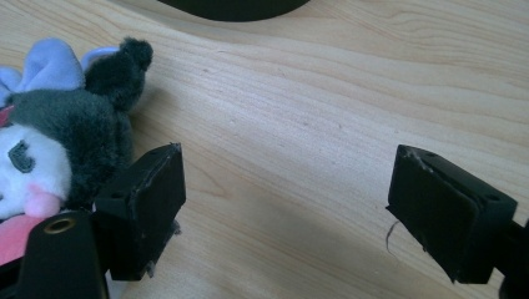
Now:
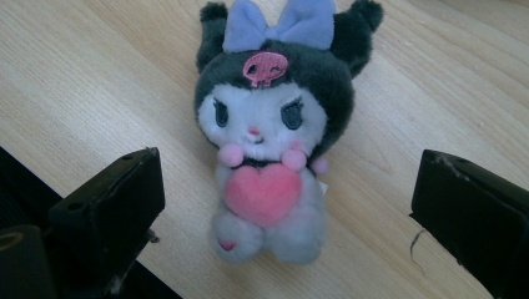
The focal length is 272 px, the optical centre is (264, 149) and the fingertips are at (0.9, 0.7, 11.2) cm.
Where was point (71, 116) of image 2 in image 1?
out of view
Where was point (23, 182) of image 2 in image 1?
out of view
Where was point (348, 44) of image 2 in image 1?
[105, 79]
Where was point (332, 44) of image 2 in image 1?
[86, 83]
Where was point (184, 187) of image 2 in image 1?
out of view
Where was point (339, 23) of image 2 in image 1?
[97, 62]
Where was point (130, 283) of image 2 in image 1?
out of view
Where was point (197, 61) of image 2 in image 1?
out of view
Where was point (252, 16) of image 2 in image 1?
[3, 78]
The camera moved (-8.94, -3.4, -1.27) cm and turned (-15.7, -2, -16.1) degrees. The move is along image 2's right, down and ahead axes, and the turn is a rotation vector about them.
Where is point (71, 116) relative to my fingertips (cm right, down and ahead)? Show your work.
Same point in image 1: out of view, so can't triangulate
Depth ≈ 15.4 cm
Right of the camera = (x − centre x) × depth ÷ focal length = (71 − 264) × 15.4 ÷ 272 = -10.9 cm
Down from the camera = (y − centre y) × depth ÷ focal length = (116 − 149) × 15.4 ÷ 272 = -1.9 cm
From the fingertips = (right, down, depth) − fingertips = (-10.9, -1.9, 15.4) − (0.9, 0.7, 11.2) = (-11.8, -2.6, 4.2) cm
Between the fingers? no
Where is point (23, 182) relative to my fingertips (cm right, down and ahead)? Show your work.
Same point in image 1: out of view, so can't triangulate
Depth ≈ 15.5 cm
Right of the camera ≈ -13.9 cm
Down from the camera ≈ 1.9 cm
From the fingertips = (right, down, depth) − fingertips = (-13.9, 1.9, 15.5) − (0.9, 0.7, 11.2) = (-14.8, 1.2, 4.3) cm
Between the fingers? no
